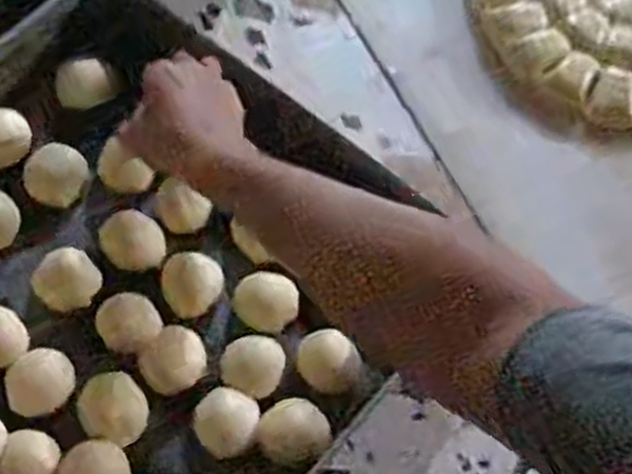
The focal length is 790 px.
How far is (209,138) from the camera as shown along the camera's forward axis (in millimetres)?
512

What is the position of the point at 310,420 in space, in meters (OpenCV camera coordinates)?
(-0.005, 0.129, 0.547)

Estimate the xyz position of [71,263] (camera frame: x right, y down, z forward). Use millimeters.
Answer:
(-184, 20, 579)

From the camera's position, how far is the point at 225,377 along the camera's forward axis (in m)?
0.566

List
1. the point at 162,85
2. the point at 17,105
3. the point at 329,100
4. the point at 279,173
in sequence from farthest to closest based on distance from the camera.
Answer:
the point at 329,100
the point at 17,105
the point at 162,85
the point at 279,173

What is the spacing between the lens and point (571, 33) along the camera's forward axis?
757mm

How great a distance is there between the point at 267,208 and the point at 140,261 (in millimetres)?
170

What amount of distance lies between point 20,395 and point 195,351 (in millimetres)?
127

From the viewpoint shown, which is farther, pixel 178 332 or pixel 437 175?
pixel 437 175

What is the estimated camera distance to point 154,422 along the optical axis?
1.763ft

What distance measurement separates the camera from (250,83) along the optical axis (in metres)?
0.626

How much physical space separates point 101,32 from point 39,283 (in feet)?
0.735

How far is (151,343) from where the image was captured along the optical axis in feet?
1.828

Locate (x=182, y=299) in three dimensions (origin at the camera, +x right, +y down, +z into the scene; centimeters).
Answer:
(-10.0, 4.7, 57.9)

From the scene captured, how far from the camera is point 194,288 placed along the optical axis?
58.4cm

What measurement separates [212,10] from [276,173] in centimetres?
33.1

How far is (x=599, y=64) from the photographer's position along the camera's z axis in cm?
74.0

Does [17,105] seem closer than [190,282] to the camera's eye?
No

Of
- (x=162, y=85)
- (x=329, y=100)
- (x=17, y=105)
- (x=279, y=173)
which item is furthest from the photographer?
(x=329, y=100)

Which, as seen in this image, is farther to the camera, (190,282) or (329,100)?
(329,100)

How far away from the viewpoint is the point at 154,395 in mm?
547

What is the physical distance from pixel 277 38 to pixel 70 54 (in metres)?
0.188

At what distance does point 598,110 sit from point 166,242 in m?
0.395
